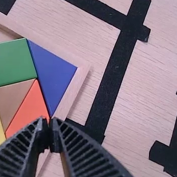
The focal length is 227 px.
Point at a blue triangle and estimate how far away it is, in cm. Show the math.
Position in the image: (50, 74)
Endpoints: (37, 78), (75, 66)
Apparent span = sqrt((75 - 37)^2 + (78 - 66)^2) = 40 px
Actual span ≈ 3.5 cm
Depth = focal length * actual span / apparent span = 227 * 3.5 / 40 = 19.9 cm
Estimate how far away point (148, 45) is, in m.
0.226
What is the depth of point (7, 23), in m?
0.192
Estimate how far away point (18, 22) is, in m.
0.201
